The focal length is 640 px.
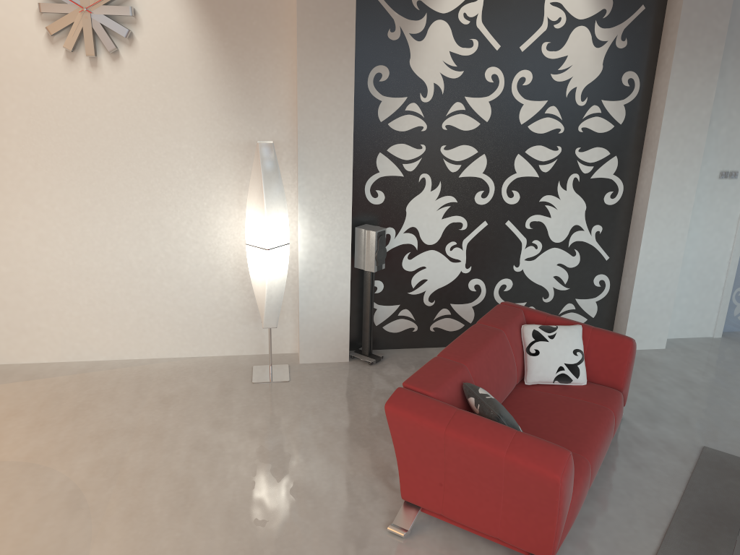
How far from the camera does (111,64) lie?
4.43m

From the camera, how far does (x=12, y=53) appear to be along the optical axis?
14.2ft

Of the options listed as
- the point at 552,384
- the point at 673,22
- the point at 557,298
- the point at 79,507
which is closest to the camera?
the point at 79,507

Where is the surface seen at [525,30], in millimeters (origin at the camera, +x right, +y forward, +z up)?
(1158, 4767, 1836)

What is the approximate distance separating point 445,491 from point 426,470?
138mm

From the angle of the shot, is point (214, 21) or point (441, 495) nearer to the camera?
point (441, 495)

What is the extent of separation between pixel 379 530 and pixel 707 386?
308 cm

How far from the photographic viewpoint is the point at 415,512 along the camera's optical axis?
132 inches

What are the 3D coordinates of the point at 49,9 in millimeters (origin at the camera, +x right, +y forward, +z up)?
(-2105, 4208, 1758)

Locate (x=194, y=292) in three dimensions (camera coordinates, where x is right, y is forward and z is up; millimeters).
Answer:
(-1386, 5046, -117)

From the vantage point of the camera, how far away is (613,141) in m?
5.15

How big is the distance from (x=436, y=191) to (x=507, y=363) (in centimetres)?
165

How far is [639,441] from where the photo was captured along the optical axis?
13.9ft

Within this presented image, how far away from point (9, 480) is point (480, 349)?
282cm

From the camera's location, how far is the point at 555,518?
9.62 feet

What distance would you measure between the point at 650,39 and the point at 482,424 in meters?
3.53

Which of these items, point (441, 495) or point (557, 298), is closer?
point (441, 495)

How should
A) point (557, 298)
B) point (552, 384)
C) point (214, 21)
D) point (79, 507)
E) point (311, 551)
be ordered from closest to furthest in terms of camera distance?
point (311, 551) < point (79, 507) < point (552, 384) < point (214, 21) < point (557, 298)

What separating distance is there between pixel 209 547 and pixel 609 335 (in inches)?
108

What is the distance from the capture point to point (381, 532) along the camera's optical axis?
3.36 meters

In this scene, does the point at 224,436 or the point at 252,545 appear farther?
the point at 224,436

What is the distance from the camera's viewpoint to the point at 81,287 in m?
4.90

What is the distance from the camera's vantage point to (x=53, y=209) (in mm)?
4687
